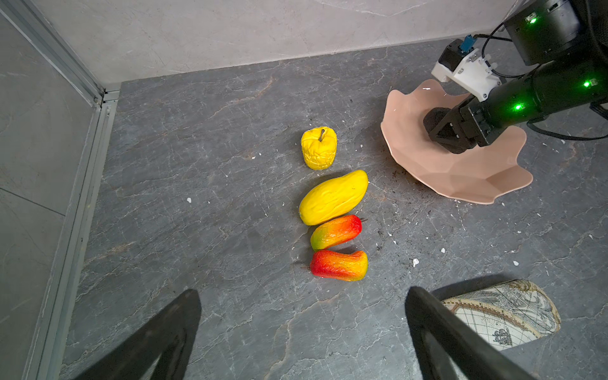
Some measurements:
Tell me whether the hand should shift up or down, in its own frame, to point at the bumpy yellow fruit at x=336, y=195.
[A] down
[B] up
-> A
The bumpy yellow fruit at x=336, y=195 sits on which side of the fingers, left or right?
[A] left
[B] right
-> B
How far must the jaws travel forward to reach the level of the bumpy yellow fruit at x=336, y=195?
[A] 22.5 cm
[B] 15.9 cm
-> A
